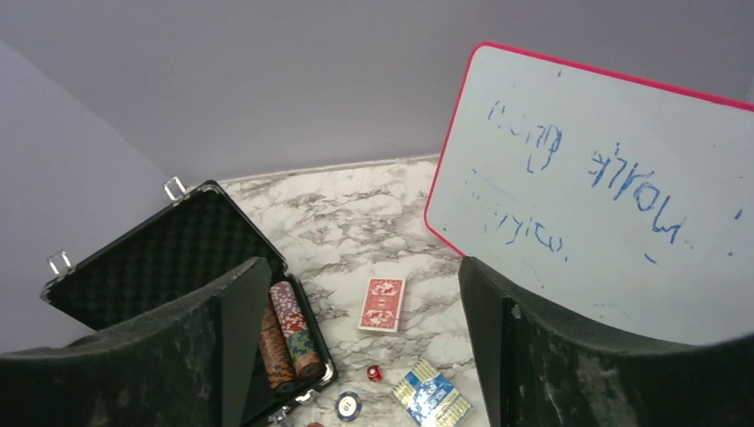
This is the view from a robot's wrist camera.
Range to the red card deck?
approx. 61 centimetres
How wide does the red card deck measure?
approx. 6 centimetres
how far between the red card deck located at (383, 300) and the red dice located at (372, 371)
approx. 11 centimetres
